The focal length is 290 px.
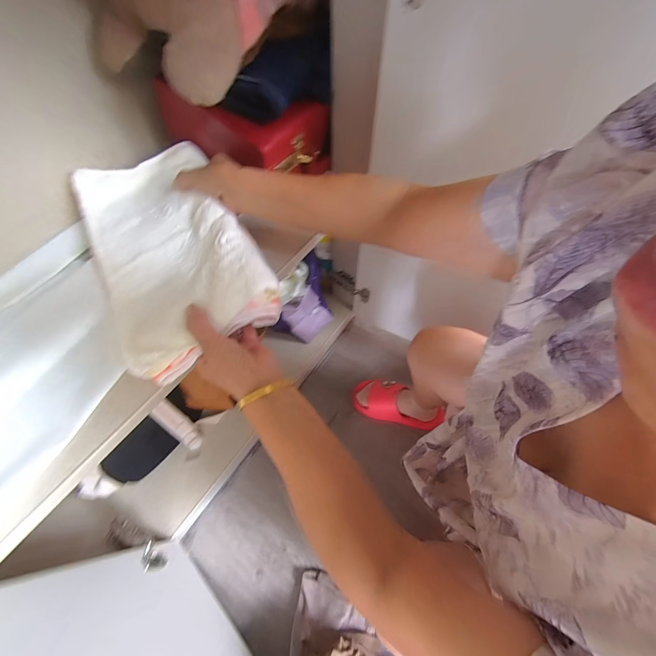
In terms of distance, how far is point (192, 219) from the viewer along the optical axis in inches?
15.18

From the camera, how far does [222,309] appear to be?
30.9cm

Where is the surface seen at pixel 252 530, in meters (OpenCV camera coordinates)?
(-0.177, 0.475, 0.681)

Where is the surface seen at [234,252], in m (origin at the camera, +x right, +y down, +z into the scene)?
(-0.106, -0.086, 0.331)

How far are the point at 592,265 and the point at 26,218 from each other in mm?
668

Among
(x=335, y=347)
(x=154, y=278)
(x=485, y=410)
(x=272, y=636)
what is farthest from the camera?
(x=335, y=347)

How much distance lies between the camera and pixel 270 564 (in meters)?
0.65

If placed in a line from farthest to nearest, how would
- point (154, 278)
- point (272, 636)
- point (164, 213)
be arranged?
point (272, 636) > point (164, 213) > point (154, 278)

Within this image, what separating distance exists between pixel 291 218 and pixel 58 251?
0.35 metres

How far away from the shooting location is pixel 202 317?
0.30 m

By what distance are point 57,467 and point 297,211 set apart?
1.249 feet

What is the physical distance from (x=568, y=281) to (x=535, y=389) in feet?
0.30

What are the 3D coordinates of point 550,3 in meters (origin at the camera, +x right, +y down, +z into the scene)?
(0.236, -0.343, 0.307)

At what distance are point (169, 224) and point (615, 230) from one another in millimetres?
445

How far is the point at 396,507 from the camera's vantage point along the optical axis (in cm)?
68.4

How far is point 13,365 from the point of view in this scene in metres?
0.34

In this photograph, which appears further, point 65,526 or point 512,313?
point 65,526

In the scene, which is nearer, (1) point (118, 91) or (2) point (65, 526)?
(1) point (118, 91)

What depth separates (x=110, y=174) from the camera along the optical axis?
42.0cm

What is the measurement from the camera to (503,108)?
1.327 ft

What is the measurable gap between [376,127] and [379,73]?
7.6 cm

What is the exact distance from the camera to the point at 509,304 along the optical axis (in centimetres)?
23.0
